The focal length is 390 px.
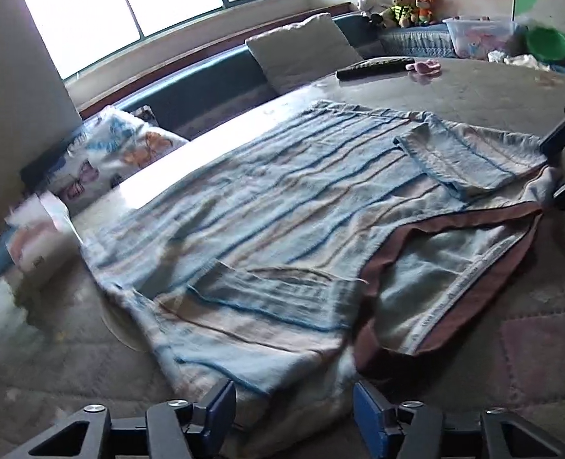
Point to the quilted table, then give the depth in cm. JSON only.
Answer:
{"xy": [35, 360], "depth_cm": 29.7}

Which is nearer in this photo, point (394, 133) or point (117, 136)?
point (394, 133)

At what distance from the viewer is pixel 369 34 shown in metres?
2.291

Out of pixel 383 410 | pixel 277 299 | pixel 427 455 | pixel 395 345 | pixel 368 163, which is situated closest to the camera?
pixel 427 455

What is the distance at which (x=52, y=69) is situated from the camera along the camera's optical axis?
1.611 m

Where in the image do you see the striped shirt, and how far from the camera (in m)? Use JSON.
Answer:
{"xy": [282, 221], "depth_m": 0.339}

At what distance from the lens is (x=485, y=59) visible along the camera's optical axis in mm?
1699

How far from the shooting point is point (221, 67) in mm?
1939

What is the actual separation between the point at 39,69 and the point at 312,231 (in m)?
1.983

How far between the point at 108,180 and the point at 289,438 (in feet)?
4.867

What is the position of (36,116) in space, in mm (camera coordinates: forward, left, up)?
(1615, 1249, 638)

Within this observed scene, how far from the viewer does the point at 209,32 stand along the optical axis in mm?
2517

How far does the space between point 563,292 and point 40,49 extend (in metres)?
2.193

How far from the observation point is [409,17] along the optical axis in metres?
2.120

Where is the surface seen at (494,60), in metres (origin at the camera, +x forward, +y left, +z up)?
(1.521, -0.995, 0.866)

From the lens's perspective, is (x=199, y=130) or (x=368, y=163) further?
(x=199, y=130)

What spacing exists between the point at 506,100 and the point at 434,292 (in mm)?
384

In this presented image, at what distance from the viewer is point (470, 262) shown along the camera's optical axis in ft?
0.729

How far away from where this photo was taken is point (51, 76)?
1.616 meters
